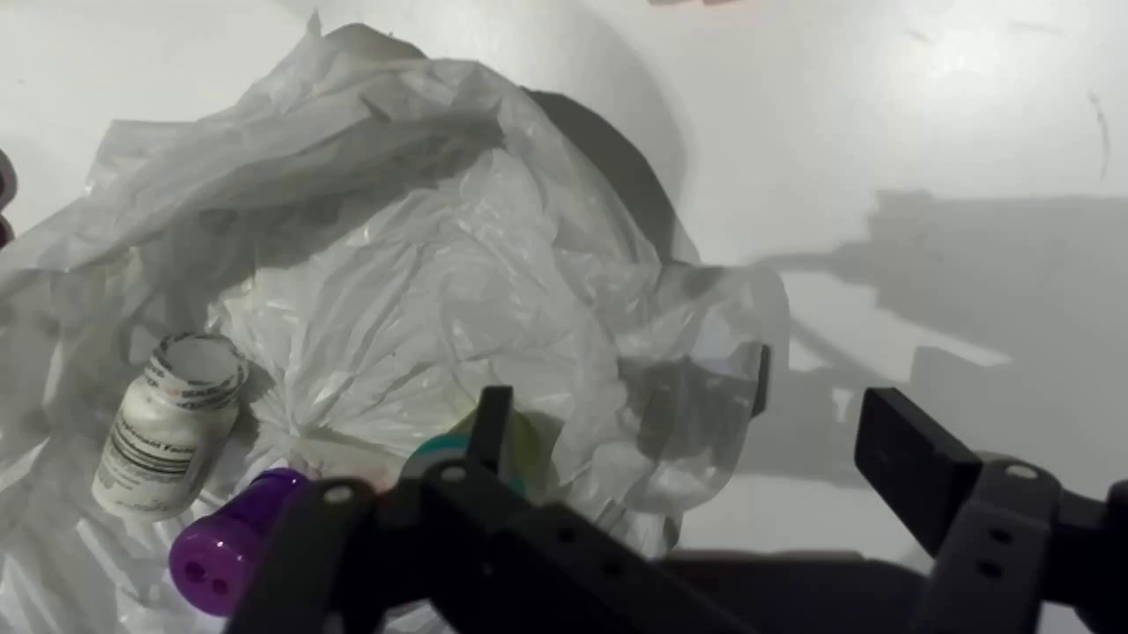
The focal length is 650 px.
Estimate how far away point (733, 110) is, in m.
0.24
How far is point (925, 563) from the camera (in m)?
0.28
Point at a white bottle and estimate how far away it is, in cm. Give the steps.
Position in the image: (178, 412)
Edge pixels: (124, 518), (215, 336)
Span in the image = √((215 − 124)² + (518 − 336)²) = 203 px
Physical span ≈ 9.1 cm
Depth = focal length × physical span ÷ span in the image = 650 × 9.1 ÷ 203 = 29.1 cm
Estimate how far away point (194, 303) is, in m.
0.30
